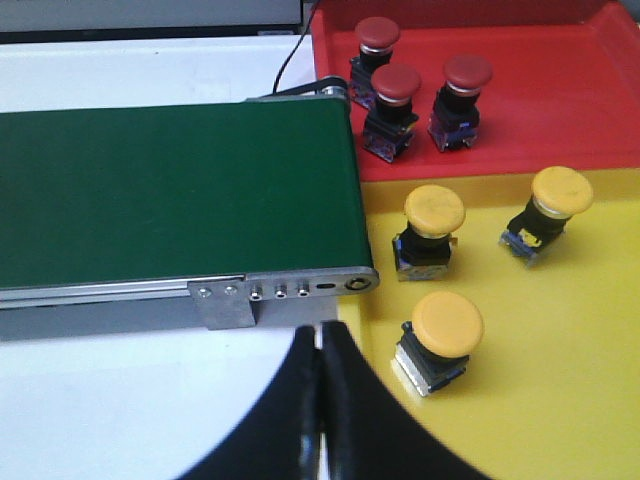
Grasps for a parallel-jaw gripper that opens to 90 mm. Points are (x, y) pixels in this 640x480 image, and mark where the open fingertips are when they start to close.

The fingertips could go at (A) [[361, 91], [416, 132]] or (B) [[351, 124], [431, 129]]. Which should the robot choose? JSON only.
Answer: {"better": "A", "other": "slips"}

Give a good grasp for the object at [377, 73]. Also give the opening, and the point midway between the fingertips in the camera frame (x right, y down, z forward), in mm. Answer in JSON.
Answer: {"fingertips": [[356, 104], [428, 112]], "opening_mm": 59, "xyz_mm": [56, -99, 399]}

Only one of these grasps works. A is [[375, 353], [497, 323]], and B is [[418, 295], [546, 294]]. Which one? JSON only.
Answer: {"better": "A", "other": "slips"}

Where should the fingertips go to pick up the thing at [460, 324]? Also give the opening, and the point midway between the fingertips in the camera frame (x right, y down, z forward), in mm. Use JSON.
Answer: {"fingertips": [[391, 317], [488, 368]], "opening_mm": 60, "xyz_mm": [67, 66, 286]}

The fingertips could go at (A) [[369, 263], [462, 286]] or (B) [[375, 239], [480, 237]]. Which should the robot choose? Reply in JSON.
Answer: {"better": "B", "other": "slips"}

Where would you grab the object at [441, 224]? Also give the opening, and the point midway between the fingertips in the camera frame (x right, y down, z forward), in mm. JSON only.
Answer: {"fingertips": [[385, 220], [472, 245]], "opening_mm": 60, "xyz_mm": [71, 2, 332]}

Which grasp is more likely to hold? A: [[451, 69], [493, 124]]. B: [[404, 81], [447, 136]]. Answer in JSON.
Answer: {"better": "A", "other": "slips"}

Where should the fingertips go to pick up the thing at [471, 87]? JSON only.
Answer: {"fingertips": [[424, 90], [497, 106]]}

